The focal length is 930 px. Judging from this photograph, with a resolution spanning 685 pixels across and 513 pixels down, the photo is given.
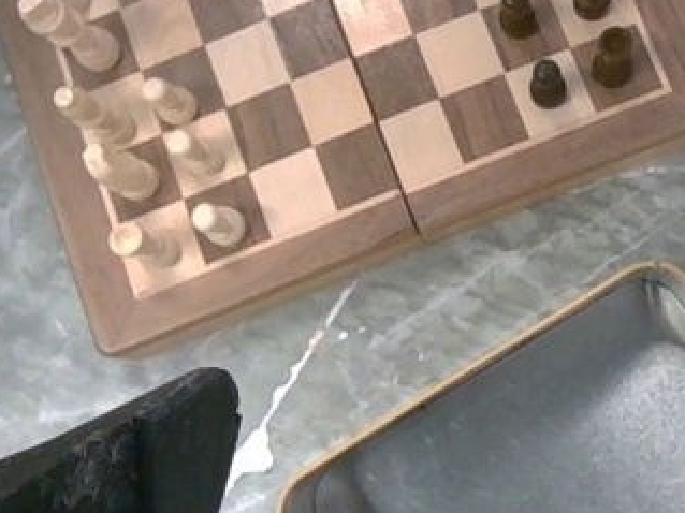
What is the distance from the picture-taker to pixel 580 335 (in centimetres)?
38.7

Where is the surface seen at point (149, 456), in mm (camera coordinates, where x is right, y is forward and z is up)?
(-24, 124, -25)

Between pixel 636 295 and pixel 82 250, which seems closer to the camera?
pixel 636 295

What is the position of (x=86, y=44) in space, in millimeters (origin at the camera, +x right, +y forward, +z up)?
(-103, 418, 88)

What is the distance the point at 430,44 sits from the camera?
40.2 centimetres

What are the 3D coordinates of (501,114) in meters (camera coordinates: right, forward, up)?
(0.067, 0.390, 0.060)

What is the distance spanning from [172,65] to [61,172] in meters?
0.066

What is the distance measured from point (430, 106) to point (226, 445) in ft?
0.879

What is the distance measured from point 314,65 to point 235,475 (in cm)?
18.0

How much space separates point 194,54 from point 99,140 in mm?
54

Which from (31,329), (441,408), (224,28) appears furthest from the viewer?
(31,329)

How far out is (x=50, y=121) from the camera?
1.440 ft

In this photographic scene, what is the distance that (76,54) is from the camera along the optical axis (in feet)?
1.399

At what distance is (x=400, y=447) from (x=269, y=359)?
0.233 feet

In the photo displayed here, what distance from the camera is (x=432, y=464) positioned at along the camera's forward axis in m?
0.395

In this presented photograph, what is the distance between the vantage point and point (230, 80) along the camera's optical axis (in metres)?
0.421

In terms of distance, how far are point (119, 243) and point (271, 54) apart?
0.339 ft

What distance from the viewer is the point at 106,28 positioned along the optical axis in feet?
1.443

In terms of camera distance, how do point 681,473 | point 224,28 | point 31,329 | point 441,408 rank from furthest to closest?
point 31,329, point 224,28, point 441,408, point 681,473

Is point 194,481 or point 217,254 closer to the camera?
point 194,481

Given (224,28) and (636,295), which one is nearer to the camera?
(636,295)

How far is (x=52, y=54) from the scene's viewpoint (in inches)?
17.49

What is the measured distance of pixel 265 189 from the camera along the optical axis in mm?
410
